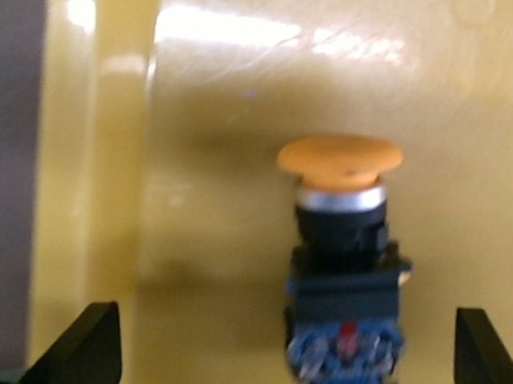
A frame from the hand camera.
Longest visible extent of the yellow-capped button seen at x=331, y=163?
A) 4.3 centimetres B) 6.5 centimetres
A
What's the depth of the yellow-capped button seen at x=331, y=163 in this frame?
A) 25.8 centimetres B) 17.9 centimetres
B
